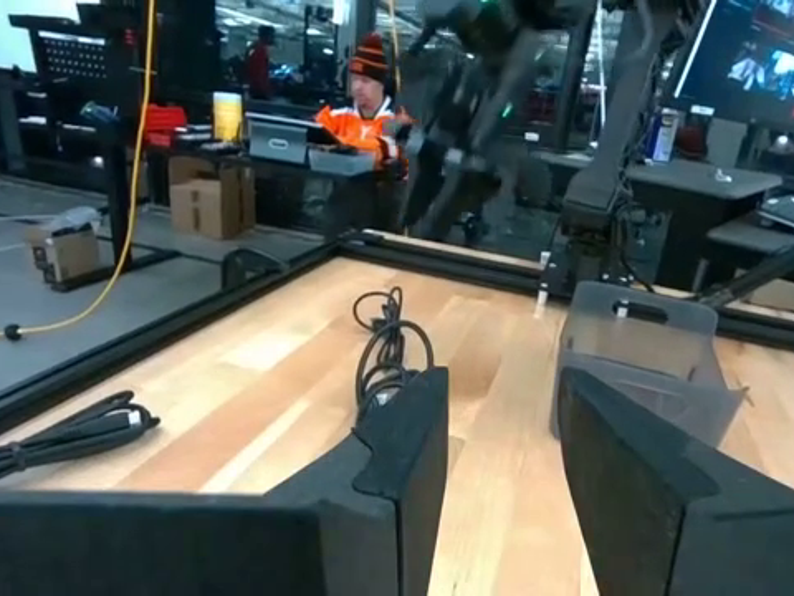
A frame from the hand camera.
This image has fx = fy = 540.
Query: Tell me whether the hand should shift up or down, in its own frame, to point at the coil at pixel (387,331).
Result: down
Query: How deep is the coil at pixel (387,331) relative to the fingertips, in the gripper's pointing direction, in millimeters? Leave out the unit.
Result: 380
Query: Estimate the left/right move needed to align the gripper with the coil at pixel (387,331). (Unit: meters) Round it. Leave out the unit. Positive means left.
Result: 0.07
